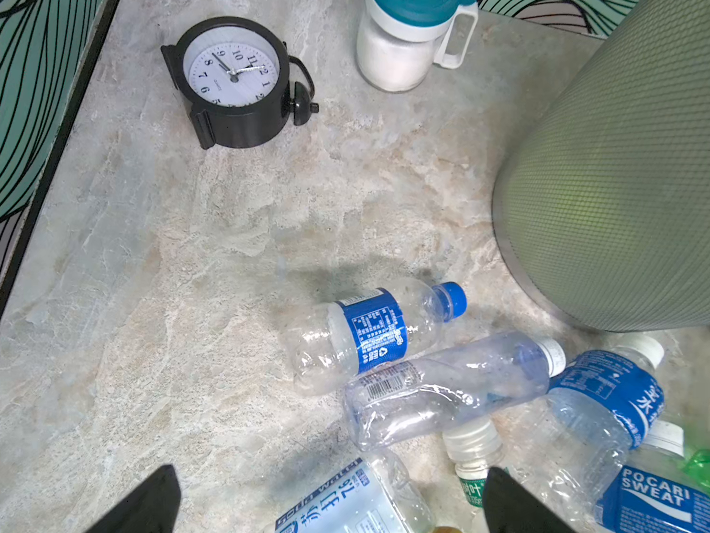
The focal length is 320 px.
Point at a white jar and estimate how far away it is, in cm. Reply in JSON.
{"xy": [405, 30], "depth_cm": 28.7}
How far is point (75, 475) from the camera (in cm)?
24.2
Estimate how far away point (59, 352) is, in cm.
25.9
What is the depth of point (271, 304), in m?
0.288
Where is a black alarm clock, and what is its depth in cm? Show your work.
Location: (227, 61)
Edge pixels: (185, 102), (292, 56)
Size in the image = √((292 − 185)² + (102 − 56)²) = 116 px
Real size ≈ 10.8 cm
Distance from the camera = focal length × real size / size in the image = 320 × 10.8 / 116 = 29.8 cm
